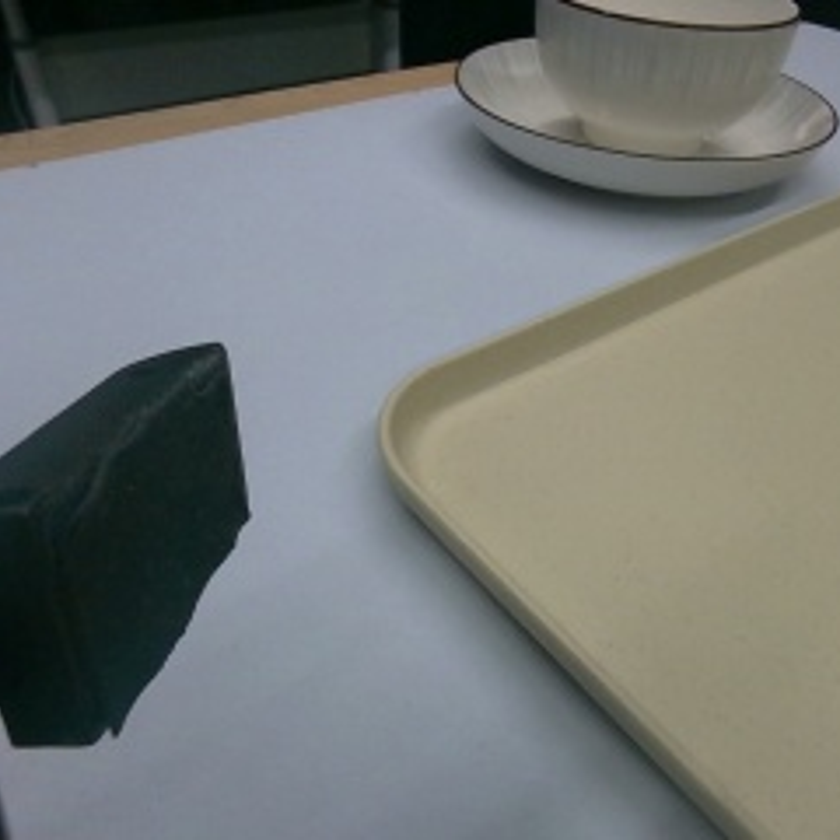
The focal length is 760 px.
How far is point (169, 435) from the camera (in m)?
0.076
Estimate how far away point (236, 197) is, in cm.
31.3
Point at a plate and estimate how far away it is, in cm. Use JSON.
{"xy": [754, 138], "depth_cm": 38.6}
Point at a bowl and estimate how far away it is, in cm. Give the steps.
Location: (659, 68)
Edges: (547, 77), (775, 77)
Apparent size = 775 - 547 = 228 px
True size: about 9.6 cm
Depth = focal length * true size / apparent size = 760 * 9.6 / 228 = 32.0 cm
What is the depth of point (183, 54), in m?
1.543
